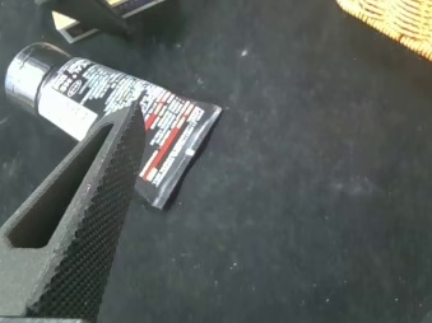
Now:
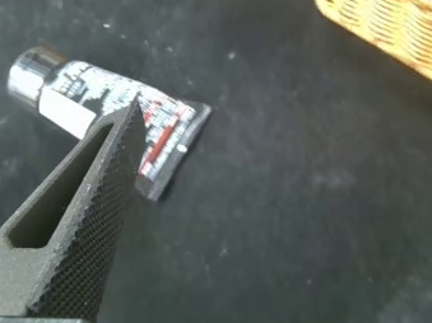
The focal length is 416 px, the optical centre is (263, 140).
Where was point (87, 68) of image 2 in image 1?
[88, 65]
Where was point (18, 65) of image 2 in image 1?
[16, 62]
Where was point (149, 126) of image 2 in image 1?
[154, 128]
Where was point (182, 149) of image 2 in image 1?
[190, 153]
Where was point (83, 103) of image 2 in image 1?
[84, 103]
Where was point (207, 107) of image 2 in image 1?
[216, 108]
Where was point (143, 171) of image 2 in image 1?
[147, 176]
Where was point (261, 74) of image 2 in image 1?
[275, 72]
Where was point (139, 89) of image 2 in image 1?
[144, 88]
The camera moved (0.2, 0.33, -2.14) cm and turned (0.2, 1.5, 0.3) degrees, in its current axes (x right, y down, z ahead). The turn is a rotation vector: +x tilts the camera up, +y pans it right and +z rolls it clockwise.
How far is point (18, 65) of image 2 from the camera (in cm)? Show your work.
Match in image 1: (16, 62)
Lens distortion: small
With the camera's turn undone = (16, 62) rotated by (-0.2, -1.5, -0.3) degrees = (1, 64)
Disparity in x = 1 - 18 = -17 px
Pixels from centre = 1 - 263 = -262 px
Depth = (focal length × move right - pixels from centre × move ahead) / disparity = (416 × 0.2 - (-262) × (-2.14)) / (-17) = (83.2 - 560.68) / (-17) = -477.48 / (-17) = 28.1 cm
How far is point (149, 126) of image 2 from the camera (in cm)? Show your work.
Match in image 1: (154, 128)
Lens distortion: small
With the camera's turn undone = (154, 128) rotated by (-0.2, -1.5, -0.3) degrees = (142, 130)
Disparity in x = 142 - 149 = -7 px, too small to triangulate
Estimated depth ≈ 28.6 cm
